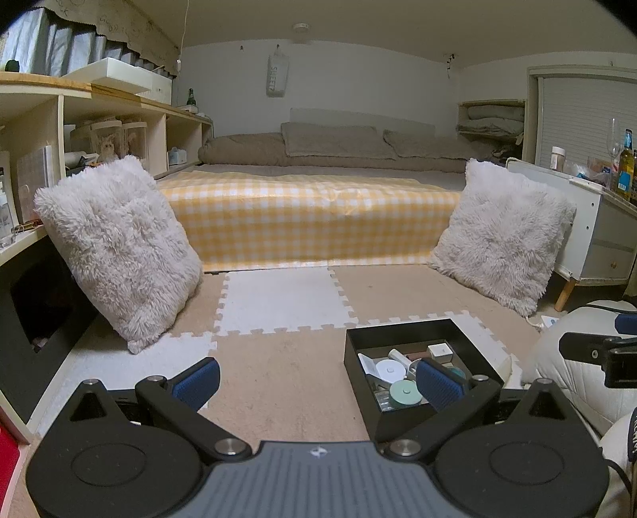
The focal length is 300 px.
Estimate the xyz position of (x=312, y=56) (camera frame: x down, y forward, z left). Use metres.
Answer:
(-1.671, 1.639, 0.035)

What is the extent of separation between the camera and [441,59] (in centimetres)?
165.7

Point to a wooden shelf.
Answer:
[32, 120]

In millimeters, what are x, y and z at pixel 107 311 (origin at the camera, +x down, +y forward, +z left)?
(38, 436, 376)

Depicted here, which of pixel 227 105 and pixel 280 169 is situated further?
pixel 227 105

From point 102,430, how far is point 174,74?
2.297 metres

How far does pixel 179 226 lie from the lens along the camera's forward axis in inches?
25.87

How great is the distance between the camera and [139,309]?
0.488 meters

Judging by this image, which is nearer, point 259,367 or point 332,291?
point 259,367

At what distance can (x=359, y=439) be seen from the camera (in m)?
0.356

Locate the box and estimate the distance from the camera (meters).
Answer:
[398, 422], 0.332 meters

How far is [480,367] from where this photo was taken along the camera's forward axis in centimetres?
40.0

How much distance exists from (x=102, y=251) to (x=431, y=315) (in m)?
0.675

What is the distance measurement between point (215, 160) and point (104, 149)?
1.004 metres

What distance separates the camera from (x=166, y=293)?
540 mm

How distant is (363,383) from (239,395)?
187 millimetres

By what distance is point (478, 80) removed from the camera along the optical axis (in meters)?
1.608

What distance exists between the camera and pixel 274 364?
1.603 ft

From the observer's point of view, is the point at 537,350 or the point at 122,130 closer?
the point at 537,350
